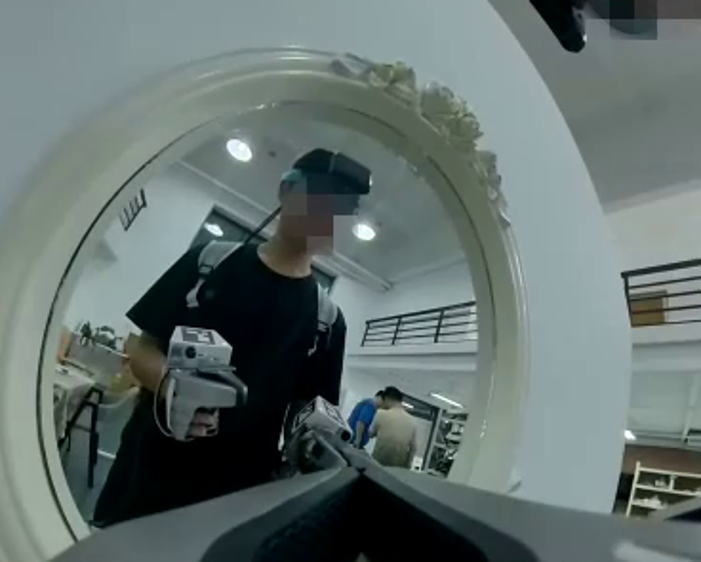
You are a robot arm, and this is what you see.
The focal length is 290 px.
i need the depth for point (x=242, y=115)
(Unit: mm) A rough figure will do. It's roughly 236 millimetres from the lens.
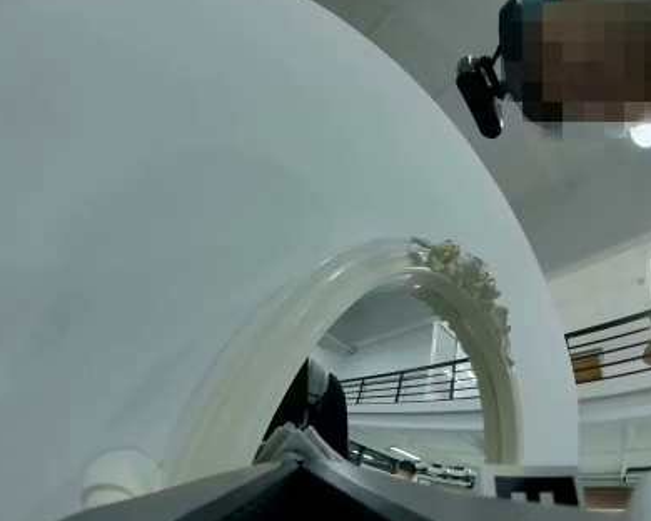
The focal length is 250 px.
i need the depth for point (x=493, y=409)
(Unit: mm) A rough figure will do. It's roughly 347 millimetres from the lens.
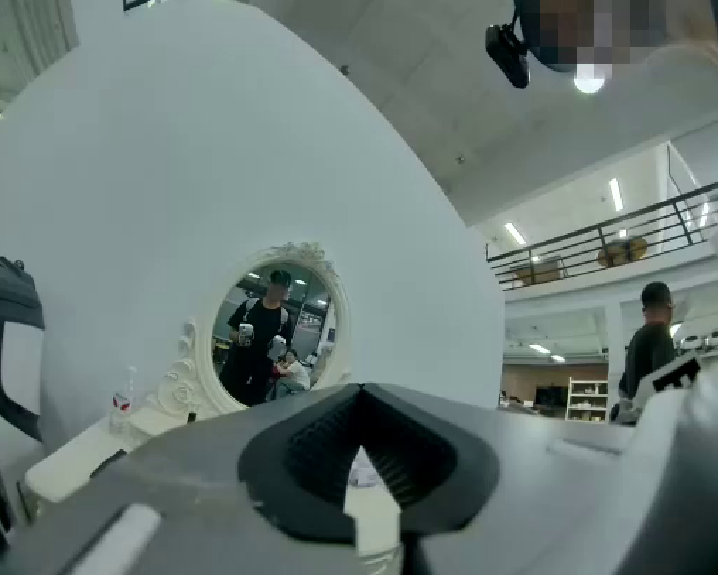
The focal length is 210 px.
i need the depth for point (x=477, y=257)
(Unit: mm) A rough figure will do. It's roughly 1553 millimetres from the lens.
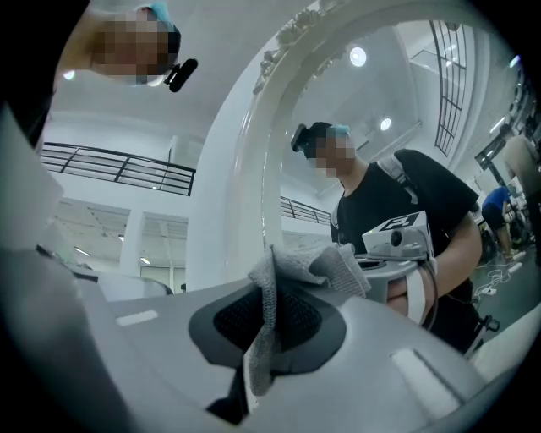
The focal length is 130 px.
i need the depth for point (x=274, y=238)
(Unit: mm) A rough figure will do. It's roughly 148 millimetres from the lens.
